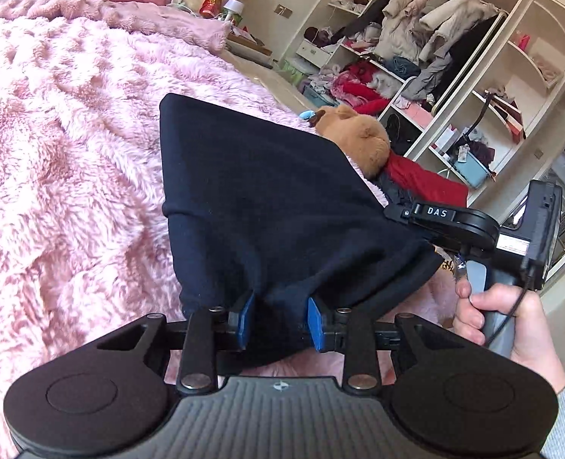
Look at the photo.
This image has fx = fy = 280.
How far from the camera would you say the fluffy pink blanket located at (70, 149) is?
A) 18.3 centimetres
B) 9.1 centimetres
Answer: A
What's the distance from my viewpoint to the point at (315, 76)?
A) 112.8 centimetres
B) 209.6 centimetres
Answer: B
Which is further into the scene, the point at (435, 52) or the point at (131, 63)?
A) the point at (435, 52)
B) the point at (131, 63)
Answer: A
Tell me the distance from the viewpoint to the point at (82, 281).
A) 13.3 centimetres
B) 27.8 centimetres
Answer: A
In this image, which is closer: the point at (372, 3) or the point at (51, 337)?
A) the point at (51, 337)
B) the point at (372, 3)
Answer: A
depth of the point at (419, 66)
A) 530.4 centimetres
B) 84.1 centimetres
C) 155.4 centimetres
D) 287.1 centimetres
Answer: C
